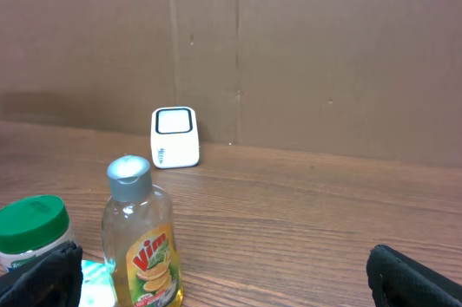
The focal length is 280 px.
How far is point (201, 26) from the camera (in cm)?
57.0
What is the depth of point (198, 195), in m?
0.47
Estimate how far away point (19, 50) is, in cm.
72.4
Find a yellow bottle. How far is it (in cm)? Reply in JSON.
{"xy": [141, 258], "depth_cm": 22.7}
